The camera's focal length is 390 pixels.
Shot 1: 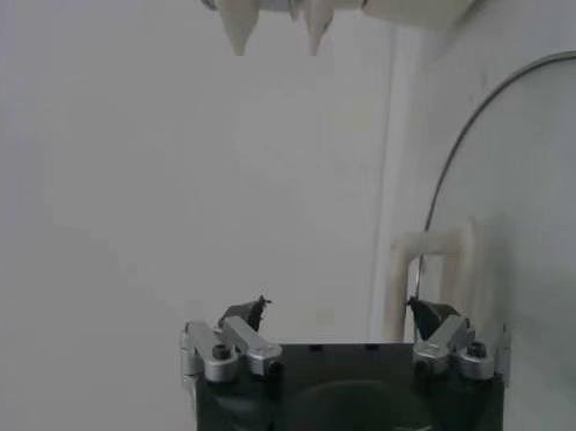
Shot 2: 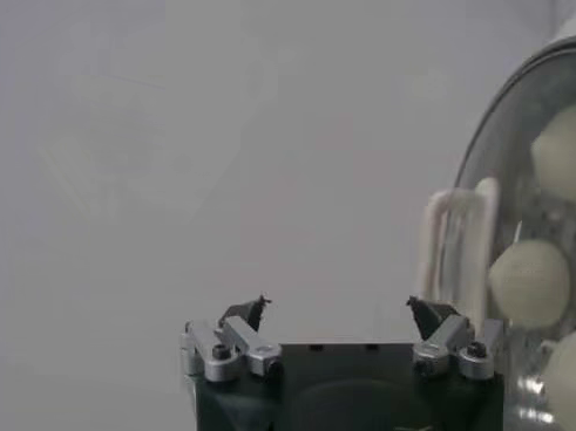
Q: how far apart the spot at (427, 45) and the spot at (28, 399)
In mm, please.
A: ~761 millimetres
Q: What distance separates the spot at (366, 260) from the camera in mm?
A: ~549 millimetres
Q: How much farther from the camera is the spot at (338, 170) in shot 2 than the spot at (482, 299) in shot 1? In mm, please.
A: 317 millimetres
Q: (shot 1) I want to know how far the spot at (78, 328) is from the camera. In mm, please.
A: ~551 millimetres
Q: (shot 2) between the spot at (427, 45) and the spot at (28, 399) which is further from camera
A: the spot at (427, 45)
